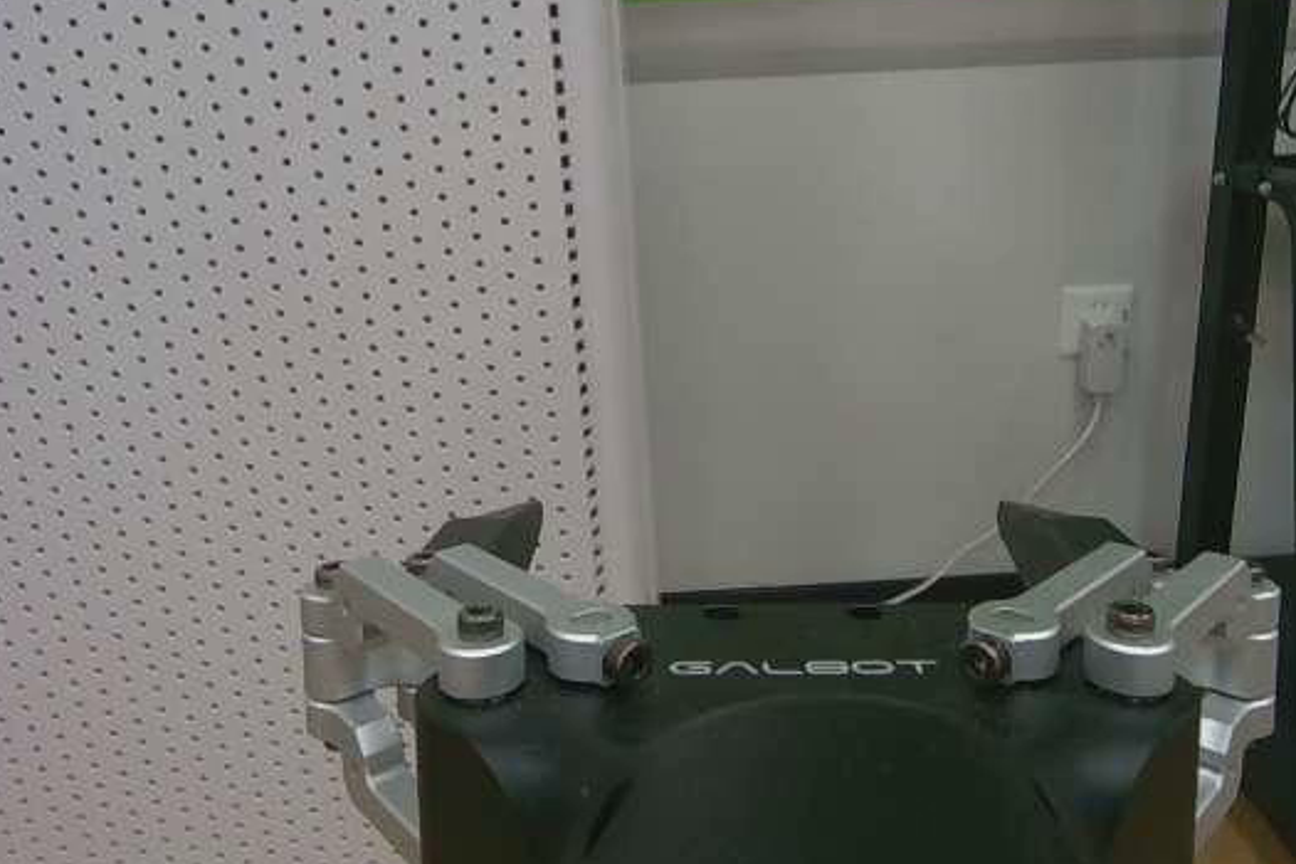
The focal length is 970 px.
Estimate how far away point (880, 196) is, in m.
1.086
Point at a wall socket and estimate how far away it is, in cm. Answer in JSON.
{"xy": [1089, 302], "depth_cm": 112.3}
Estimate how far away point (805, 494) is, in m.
1.184
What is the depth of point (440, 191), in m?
0.552
